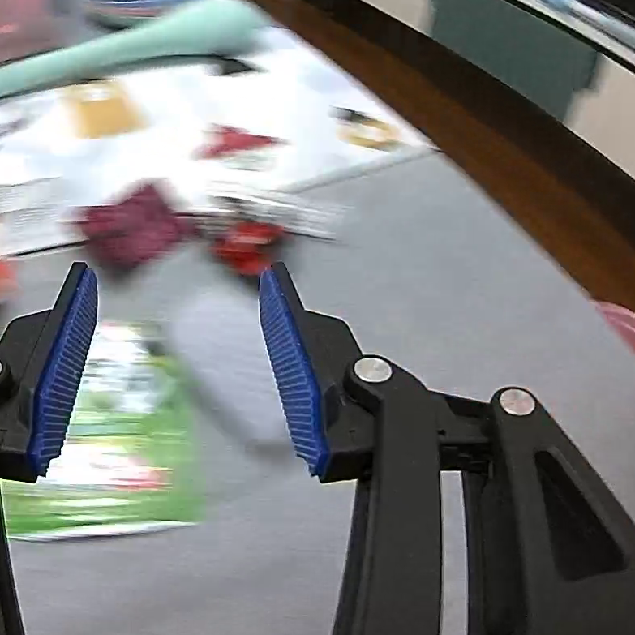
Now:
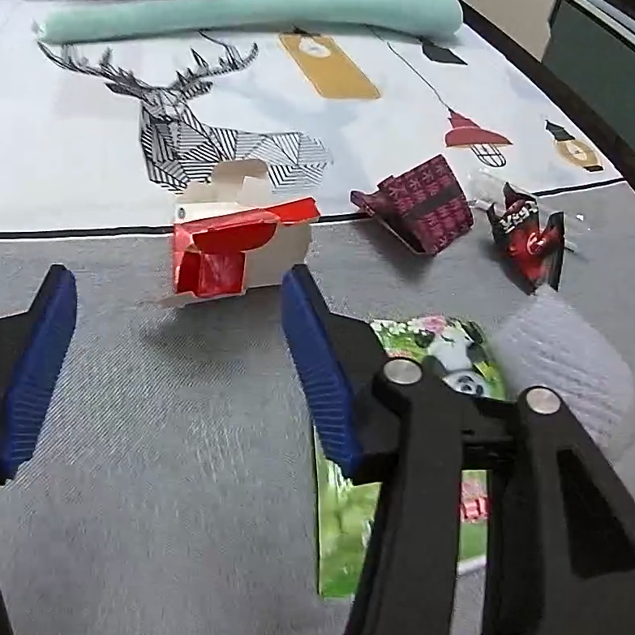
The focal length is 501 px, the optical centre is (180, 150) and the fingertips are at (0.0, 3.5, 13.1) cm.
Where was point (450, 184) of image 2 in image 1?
[152, 202]
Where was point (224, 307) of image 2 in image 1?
out of view
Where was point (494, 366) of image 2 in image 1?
[173, 358]
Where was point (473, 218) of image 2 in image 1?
[185, 227]
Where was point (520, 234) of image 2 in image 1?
[233, 236]
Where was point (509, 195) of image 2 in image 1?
[229, 201]
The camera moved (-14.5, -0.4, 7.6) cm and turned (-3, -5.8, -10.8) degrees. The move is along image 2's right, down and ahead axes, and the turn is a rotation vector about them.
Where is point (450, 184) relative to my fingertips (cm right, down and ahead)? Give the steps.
Same point in image 1: (152, 202)
Lens distortion: too large to triangulate
Depth by eye ≈ 27.1 cm
Right of the camera ≈ 16.3 cm
Down from the camera ≈ 2.1 cm
Offset = (right, down, depth) − fingertips = (16.3, 2.1, 27.1) − (0.0, 3.5, 13.1) = (16.3, -1.4, 14.0) cm
Is that point where the fingertips would close? no
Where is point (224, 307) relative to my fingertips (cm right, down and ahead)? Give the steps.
Same point in image 1: out of view, so can't triangulate
Depth by eye ≈ 22.0 cm
Right of the camera ≈ 2.0 cm
Down from the camera ≈ 7.2 cm
Offset = (right, down, depth) − fingertips = (2.0, 7.2, 22.0) − (0.0, 3.5, 13.1) = (2.0, 3.7, 8.9) cm
Is that point where the fingertips would close? no
